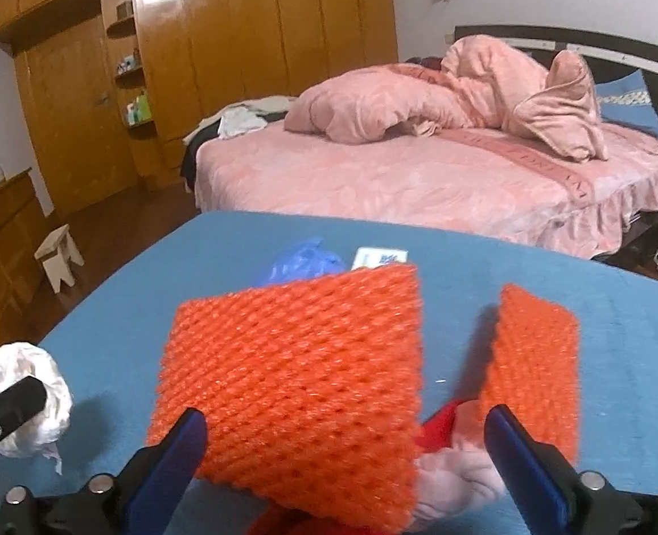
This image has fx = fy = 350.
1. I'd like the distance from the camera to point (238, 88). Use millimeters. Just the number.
2599
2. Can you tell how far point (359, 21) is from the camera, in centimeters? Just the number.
270.1
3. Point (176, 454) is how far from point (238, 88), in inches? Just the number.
120.0
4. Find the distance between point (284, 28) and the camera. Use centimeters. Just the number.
248.7
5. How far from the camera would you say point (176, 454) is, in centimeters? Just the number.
8.1
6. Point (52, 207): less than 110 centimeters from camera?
No
